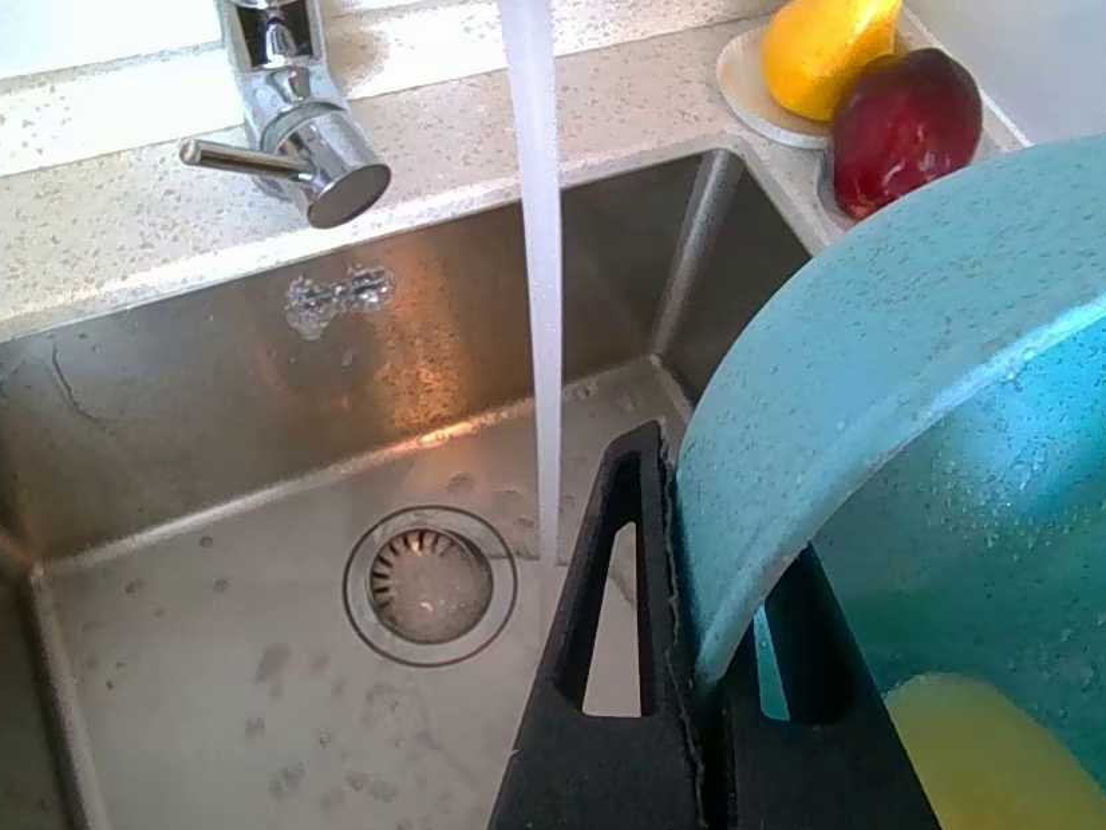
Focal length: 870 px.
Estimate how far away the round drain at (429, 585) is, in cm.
59.0
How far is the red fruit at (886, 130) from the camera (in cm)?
45.8
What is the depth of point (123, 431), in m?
0.495
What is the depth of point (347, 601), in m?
0.583
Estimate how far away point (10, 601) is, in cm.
52.4
